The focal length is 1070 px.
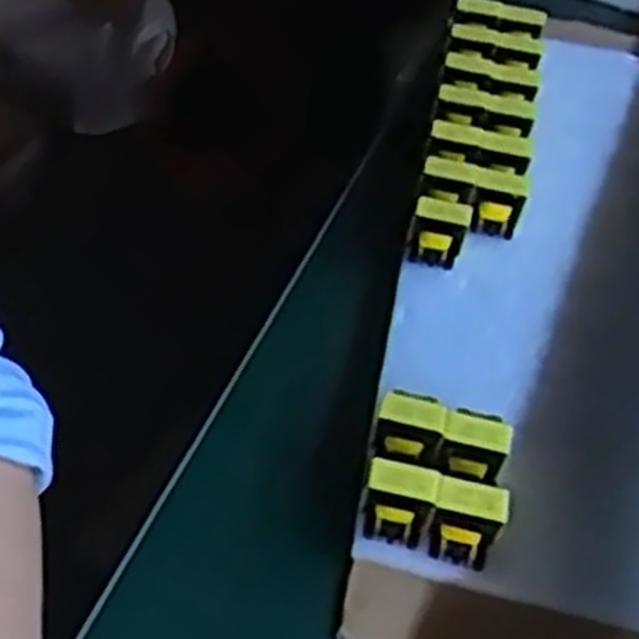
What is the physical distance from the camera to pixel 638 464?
1.182 ft

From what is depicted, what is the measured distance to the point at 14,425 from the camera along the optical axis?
311 millimetres

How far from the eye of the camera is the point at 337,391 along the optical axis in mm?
384

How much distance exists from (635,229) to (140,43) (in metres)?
1.314

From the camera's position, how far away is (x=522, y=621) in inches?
12.69

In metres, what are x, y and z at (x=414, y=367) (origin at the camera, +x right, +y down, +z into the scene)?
(0.033, 0.017, 0.386)

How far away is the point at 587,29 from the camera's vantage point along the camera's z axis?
0.577 metres

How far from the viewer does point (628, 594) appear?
32.8 centimetres

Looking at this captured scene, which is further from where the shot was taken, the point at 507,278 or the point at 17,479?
the point at 507,278

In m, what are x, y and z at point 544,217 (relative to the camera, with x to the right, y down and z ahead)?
(0.088, -0.041, 0.443)

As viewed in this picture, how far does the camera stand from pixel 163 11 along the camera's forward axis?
1688mm

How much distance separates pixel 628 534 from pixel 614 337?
0.089 meters

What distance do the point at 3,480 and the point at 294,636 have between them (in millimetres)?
96

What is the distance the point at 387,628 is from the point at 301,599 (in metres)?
0.026

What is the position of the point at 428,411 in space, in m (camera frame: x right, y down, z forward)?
(0.033, 0.029, 0.339)

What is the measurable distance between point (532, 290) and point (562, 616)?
13.8cm

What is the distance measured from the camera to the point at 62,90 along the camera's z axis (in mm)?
1695

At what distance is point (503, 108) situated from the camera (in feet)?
1.539

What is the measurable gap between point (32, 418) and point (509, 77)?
270 millimetres

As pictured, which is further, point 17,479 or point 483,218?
point 483,218
